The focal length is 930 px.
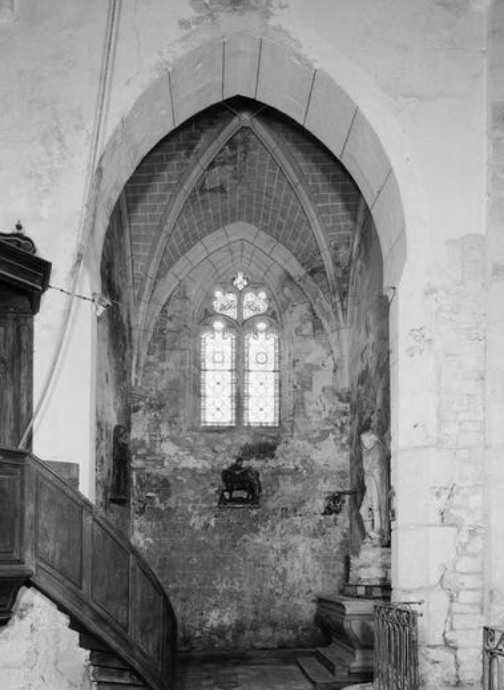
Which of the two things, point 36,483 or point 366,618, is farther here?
point 366,618

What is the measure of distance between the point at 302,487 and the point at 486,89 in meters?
7.05

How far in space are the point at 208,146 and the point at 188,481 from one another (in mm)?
4776

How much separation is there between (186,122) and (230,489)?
17.1ft

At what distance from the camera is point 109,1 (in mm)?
7972

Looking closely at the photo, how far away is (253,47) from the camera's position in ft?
27.3

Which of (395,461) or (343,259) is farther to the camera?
(343,259)

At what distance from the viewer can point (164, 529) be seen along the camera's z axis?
43.9 ft

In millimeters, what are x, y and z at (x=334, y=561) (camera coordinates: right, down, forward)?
(1185, 3117, 13355)

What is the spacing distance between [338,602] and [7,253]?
20.0ft

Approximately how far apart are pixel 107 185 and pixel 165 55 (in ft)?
4.02

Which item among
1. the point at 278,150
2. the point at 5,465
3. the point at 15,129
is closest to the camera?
the point at 5,465

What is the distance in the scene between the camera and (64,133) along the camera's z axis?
782 centimetres

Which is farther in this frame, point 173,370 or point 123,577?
point 173,370

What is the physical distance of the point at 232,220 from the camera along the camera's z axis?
45.5 ft

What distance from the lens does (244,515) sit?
13477 mm

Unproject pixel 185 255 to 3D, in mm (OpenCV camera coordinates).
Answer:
(-997, -1335, 13955)

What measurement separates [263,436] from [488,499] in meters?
6.40

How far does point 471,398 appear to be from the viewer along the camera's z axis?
7779 mm

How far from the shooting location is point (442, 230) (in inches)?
314

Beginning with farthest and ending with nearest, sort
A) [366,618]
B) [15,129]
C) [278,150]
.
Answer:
1. [278,150]
2. [366,618]
3. [15,129]

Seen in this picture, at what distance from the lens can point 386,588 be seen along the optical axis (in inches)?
419

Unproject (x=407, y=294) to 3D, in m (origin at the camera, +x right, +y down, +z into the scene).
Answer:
(1.32, -0.43, 7.95)
